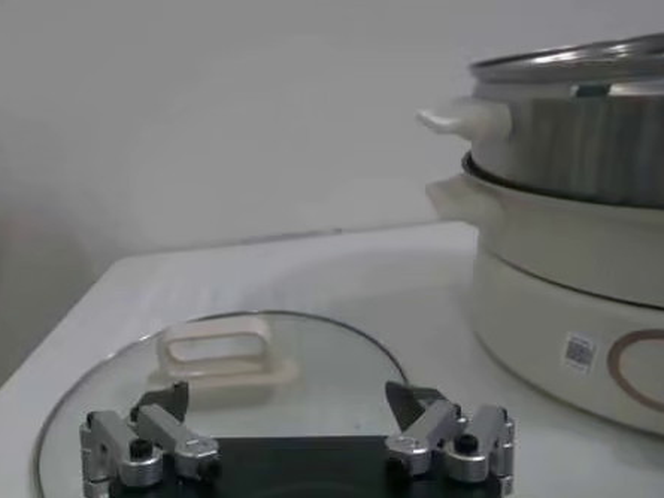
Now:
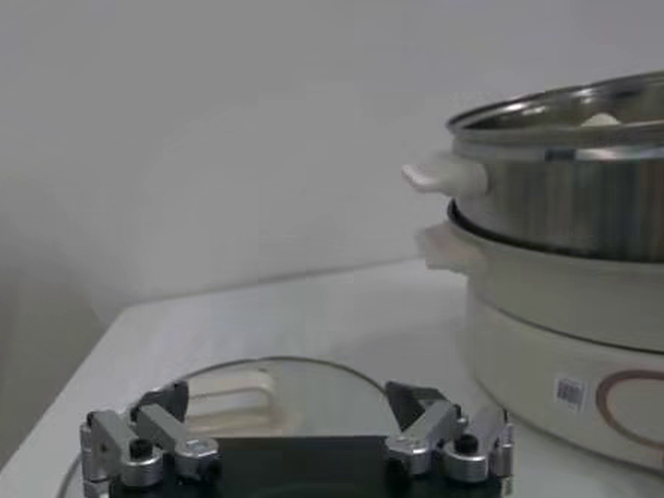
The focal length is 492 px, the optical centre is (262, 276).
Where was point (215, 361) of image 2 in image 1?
[208, 313]
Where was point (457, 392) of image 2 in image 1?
[458, 357]
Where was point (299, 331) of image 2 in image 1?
[296, 288]
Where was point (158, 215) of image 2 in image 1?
[157, 163]
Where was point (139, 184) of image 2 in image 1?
[138, 129]
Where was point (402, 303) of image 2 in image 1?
[404, 265]
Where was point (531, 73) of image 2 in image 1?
[557, 32]
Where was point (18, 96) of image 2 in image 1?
[14, 26]
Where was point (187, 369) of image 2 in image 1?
[179, 318]
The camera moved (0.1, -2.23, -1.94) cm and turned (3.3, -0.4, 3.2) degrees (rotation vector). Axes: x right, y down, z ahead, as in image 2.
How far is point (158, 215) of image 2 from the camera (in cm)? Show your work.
Match in image 1: (157, 163)
Lens distortion: small
Without the rotation = (157, 163) rotated by (-3.3, 0.4, -3.2) degrees = (156, 198)
Disparity in y = 198 − 215 = -17 px
Pixels from centre = 198 − 276 = -78 px
Depth = (focal length × move down − pixels from centre × move ahead) / disparity = (492 × (-2.23) − (-78) × (-1.94)) / (-17) = (-1097.16 − 151.32) / (-17) = -1248.48 / (-17) = 73.4 cm
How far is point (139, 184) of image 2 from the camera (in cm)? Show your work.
Match in image 1: (138, 129)
Lens distortion: small
Without the rotation = (138, 129) rotated by (-3.3, 0.4, -3.2) degrees = (136, 166)
Disparity in y = 166 − 184 = -18 px
Pixels from centre = 166 − 276 = -110 px
Depth = (focal length × move down − pixels from centre × move ahead) / disparity = (492 × (-2.23) − (-110) × (-1.94)) / (-18) = (-1097.16 − 213.4) / (-18) = -1310.56 / (-18) = 72.8 cm
